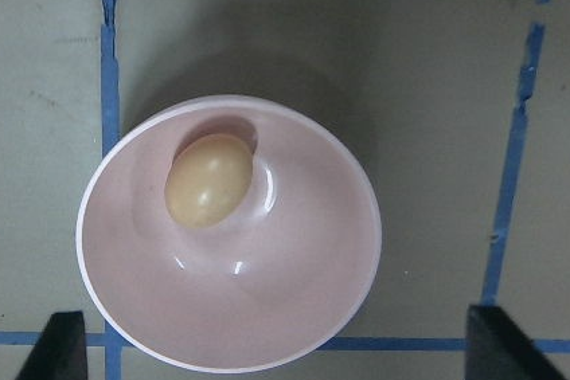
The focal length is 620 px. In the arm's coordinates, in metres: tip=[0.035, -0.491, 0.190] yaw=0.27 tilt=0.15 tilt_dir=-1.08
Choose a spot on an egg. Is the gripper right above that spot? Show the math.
Egg: at (209, 180)
Going straight down, the gripper lands at: (234, 115)
Error right in the picture: about -0.015 m
Error up in the picture: about -0.028 m
Picture right, in the arm's axes = (cos(yaw), sin(yaw)) = (cos(0.27), sin(0.27)) = (0.964, 0.267)
Picture up, in the arm's axes = (-sin(yaw), cos(yaw)) = (-0.267, 0.964)
Move = error right * picture right + error up * picture up = -0.015 * (0.964, 0.267) + (-0.028) * (-0.267, 0.964) = (-0.007, -0.031) m
New position = tip + move = (0.035, -0.491) + (-0.007, -0.031) = (0.028, -0.522) m
Distance to move = sqrt((-0.007)^2 + (-0.031)^2) = 0.032 m
Lined up (within 0.02 m)? 0.032 >= 0.02, so no
